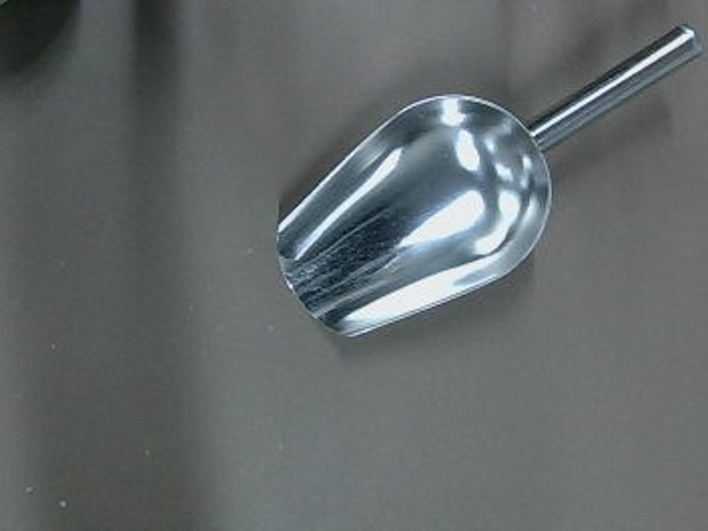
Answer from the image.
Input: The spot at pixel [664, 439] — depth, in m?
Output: 0.509 m or so.
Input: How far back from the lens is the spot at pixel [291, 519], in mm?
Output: Somewhere near 502 mm.
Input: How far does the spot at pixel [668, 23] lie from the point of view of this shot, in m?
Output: The depth is 0.501 m.
